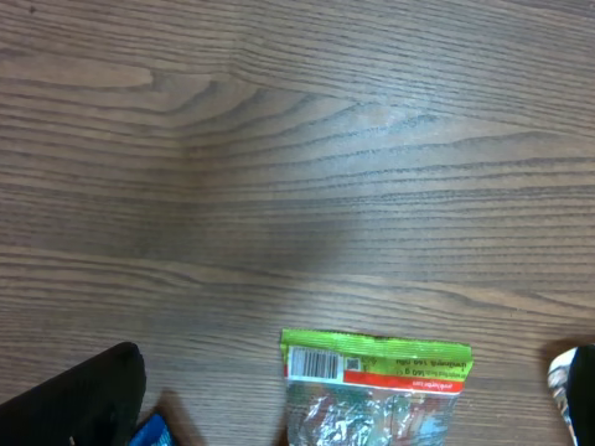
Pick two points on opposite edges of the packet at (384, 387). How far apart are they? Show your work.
Real size ~ 12.7 cm
Endpoints: (286, 387), (462, 387)
Size in pixels = 462 - 286 = 176 px
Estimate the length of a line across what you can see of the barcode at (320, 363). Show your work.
Real size ~ 3.6 cm
Endpoints: (289, 363), (341, 363)
Size in pixels = 341 - 289 = 52 px
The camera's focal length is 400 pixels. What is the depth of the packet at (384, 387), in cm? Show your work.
Depth = focal length * real size / size in pixels = 400 * 12.7 / 176 = 28.9 cm
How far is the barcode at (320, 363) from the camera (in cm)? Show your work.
Depth = focal length * real size / size in pixels = 400 * 3.6 / 52 = 27.7 cm
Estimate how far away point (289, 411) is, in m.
0.273
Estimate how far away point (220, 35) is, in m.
0.252
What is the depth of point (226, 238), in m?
0.273
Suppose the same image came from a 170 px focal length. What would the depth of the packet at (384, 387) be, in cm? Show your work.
Depth = focal length * real size / size in pixels = 170 * 12.7 / 176 = 12.3 cm
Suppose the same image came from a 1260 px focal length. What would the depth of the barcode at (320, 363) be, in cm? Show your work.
Depth = focal length * real size / size in pixels = 1260 * 3.6 / 52 = 87.2 cm
